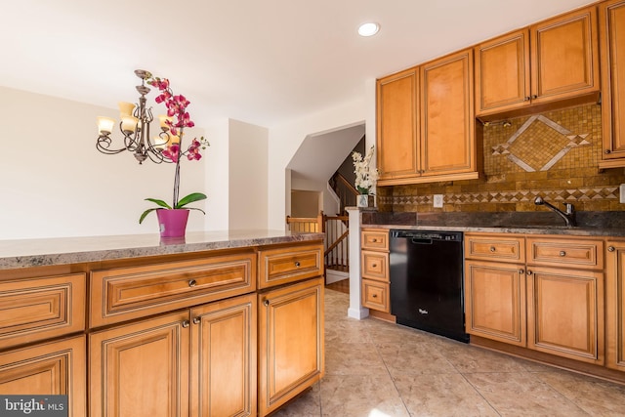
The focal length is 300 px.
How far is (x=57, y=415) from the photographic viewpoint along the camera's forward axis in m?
0.88

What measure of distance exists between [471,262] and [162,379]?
2.21m

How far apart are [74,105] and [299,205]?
3.75m

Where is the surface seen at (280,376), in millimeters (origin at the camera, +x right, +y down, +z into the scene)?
(-160, 845, 1494)

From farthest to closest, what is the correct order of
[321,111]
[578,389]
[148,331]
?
[321,111]
[578,389]
[148,331]

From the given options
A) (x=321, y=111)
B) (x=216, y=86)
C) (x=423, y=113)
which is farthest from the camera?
(x=321, y=111)

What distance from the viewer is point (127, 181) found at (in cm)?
406

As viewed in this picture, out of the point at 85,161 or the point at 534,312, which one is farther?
the point at 85,161

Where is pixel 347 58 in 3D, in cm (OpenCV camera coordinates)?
(32, -139, 274)

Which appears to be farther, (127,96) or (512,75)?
(127,96)

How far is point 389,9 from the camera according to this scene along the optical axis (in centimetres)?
207

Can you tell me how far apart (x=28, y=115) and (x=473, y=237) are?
4.78 m

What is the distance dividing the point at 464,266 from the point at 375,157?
4.54ft

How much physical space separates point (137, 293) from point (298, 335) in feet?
2.82

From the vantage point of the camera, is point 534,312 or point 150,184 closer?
point 534,312

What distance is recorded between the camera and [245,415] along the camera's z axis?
1.33 m

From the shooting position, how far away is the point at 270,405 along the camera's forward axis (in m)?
1.43

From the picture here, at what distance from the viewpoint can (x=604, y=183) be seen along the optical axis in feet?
7.48

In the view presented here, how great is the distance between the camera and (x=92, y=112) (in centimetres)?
383

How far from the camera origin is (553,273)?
2.01m

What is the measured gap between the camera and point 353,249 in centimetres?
312

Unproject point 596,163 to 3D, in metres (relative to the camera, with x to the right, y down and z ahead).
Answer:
(2.21, -0.35, 2.31)

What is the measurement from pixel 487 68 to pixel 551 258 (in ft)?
5.18
